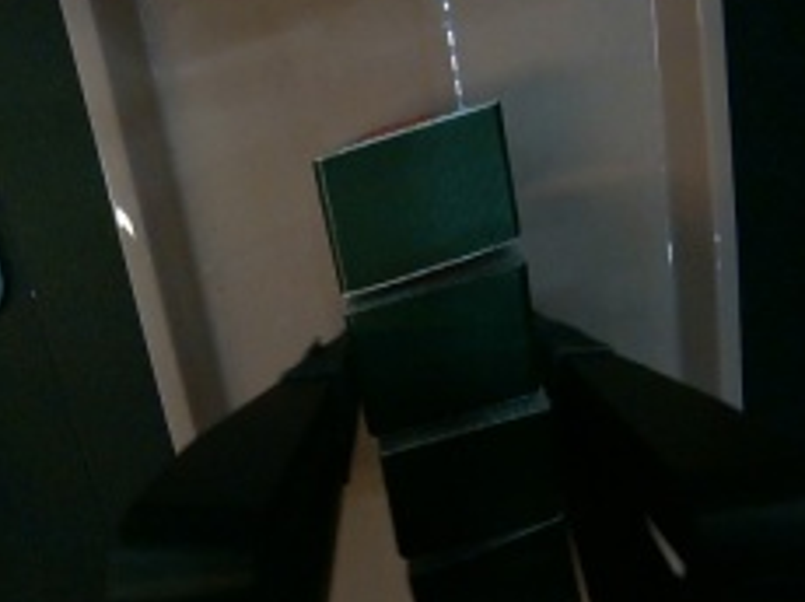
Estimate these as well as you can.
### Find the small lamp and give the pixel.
This photo doesn't show any small lamp.

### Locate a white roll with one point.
I don't see the white roll anywhere in the frame.

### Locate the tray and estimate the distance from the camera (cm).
column 225, row 47, 14 centimetres

